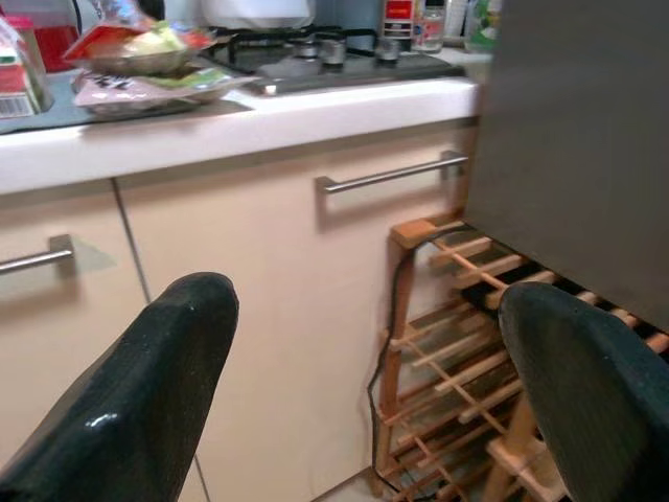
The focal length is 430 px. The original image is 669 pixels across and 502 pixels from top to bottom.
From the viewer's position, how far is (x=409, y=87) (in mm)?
480

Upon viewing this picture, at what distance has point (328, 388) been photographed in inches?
26.85

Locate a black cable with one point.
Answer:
[392,320]

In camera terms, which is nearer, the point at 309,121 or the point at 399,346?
the point at 309,121

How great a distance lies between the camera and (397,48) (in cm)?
52.0

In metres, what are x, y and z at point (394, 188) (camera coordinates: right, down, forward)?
(0.070, -0.081, 0.534)

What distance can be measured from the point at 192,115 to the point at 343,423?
0.604m

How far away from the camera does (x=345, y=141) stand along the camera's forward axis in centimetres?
46.4

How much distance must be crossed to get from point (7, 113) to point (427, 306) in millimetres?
530

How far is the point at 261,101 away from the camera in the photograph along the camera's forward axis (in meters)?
0.410

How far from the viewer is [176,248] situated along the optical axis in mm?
420

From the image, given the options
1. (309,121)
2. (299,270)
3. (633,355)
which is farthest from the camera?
(299,270)

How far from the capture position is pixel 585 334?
0.074 m

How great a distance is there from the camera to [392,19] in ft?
2.527

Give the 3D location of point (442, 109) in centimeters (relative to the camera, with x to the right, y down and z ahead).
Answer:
(12.2, -16.8, 49.5)

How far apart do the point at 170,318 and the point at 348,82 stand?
44.5 centimetres

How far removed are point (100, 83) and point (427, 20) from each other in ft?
2.157

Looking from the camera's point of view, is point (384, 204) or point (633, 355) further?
point (384, 204)
